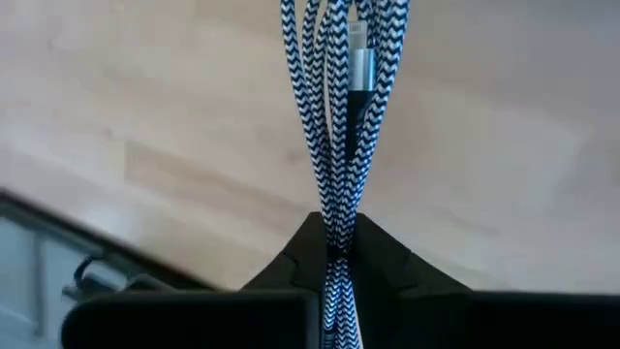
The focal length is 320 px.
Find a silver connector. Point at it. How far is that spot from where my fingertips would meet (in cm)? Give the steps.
Where the fingertips would meet: pixel (338, 226), depth ≈ 10.9 cm
Silver connector: pixel (360, 53), depth ≈ 7.6 cm
Ahead = object depth − fingertip depth = 7.6 − 10.9 = -3.3 cm
Right of the fingertips ≈ 0.2 cm
Down from the fingertips ≈ -4.7 cm
Total distance = √(ahead² + right² + down²) = √((-3.3)² + 0.2² + (-4.7)²) = 5.7 cm
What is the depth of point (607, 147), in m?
0.149
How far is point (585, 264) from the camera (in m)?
0.166
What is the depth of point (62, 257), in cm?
28.6
